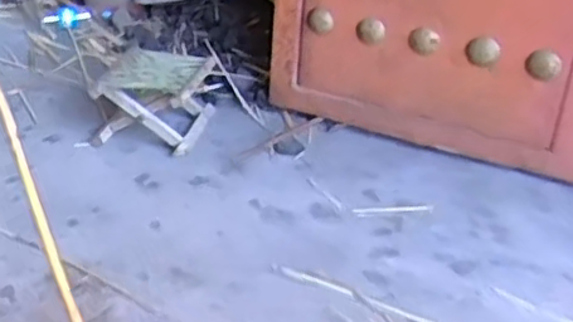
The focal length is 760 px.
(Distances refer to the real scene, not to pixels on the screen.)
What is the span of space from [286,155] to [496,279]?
0.515 m

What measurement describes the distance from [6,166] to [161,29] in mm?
810

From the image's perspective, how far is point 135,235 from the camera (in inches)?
57.96

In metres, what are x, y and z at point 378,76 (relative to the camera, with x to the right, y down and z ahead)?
(0.201, -0.193, 1.762)

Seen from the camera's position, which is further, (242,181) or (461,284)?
(242,181)

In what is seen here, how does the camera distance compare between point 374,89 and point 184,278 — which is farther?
point 374,89

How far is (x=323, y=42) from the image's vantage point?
179.6 centimetres

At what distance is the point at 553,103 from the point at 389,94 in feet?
1.097

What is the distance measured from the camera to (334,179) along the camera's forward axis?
1679mm

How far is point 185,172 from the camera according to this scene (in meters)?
1.662

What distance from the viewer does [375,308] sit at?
4.257 feet

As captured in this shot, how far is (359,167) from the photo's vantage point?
1705 mm

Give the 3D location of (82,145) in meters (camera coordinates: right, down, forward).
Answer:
(-0.476, -0.035, 1.738)

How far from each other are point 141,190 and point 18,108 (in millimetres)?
498

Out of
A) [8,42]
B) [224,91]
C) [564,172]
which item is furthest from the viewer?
[8,42]

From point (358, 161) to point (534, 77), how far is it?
390 mm

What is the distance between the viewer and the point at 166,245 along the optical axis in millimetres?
1471

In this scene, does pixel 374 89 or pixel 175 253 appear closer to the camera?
pixel 175 253

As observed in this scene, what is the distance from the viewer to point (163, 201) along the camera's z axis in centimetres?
157.2

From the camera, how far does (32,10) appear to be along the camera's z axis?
96.39 inches

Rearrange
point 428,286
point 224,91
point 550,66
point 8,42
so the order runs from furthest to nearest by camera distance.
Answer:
point 8,42, point 224,91, point 550,66, point 428,286

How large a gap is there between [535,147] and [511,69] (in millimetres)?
194

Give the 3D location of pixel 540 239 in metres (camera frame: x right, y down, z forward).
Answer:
(0.457, 0.140, 1.515)
